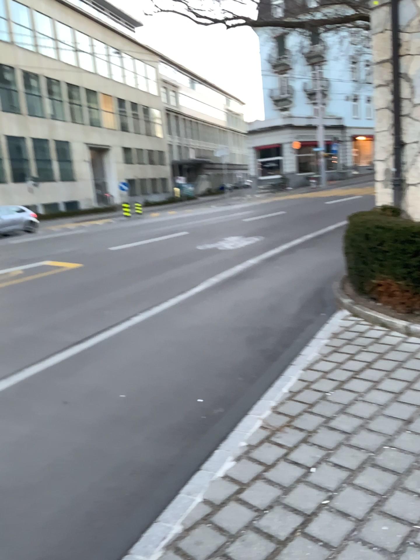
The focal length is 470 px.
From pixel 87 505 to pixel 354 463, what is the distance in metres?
1.37

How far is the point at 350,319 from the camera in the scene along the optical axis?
4.59 meters

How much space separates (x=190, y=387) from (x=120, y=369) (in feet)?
2.79

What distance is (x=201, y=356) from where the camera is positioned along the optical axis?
165 inches

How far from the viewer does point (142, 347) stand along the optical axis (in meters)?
4.65

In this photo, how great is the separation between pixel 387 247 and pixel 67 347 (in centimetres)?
340

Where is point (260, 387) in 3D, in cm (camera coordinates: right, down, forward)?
(38, 83, 345)

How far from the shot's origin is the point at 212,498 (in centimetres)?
230

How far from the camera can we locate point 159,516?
222 centimetres

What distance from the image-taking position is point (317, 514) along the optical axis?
6.88 ft

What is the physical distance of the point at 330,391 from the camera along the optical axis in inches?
127

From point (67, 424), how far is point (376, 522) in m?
2.11

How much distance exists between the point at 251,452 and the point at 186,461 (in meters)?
0.37

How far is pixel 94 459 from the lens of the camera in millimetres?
2770

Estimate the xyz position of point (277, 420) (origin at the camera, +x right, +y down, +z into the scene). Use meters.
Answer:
(0.43, 0.92, 2.95)

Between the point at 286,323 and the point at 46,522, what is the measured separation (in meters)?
3.00

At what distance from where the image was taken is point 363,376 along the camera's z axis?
336cm

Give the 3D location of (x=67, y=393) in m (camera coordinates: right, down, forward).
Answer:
(-1.14, 0.97, 3.78)
